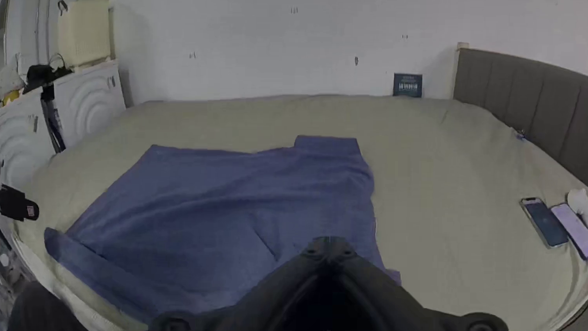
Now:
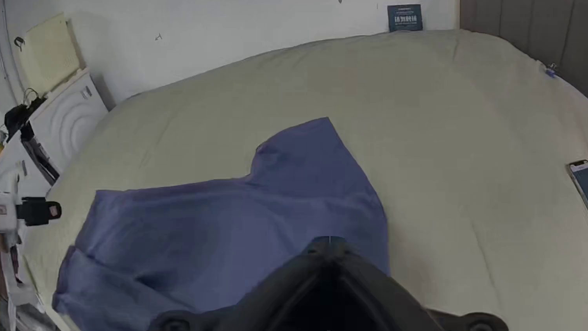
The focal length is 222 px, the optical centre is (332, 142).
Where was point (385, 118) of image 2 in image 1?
[383, 158]
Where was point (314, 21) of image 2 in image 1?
[331, 76]
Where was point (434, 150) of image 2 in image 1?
[417, 181]
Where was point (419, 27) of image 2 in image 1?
[419, 95]
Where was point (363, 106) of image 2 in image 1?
[367, 148]
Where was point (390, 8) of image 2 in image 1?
[396, 75]
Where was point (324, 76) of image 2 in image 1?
[337, 122]
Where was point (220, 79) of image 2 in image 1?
[245, 108]
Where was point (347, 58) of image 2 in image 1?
[356, 112]
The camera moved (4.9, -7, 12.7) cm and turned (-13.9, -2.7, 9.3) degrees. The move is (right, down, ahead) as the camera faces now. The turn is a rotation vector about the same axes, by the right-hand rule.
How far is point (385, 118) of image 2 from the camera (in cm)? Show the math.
Same point in image 1: (383, 158)
Lens distortion: small
Without the rotation = (383, 158) rotated by (13.9, 2.7, -9.3) degrees = (393, 94)
Parallax in y = 94 - 118 = -24 px
Pixels from centre = 94 - 142 = -48 px
Depth = (focal length * move down - pixels from centre * move ahead) / parallax = (222 * (-7) - (-48) * 12.7) / (-24) = (-1554 - (-609.6)) / (-24) = -944.4 / (-24) = 39.4 cm
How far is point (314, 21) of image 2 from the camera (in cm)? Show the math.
Same point in image 1: (331, 76)
Lens distortion: too large to triangulate
Estimated depth ~ 93.3 cm
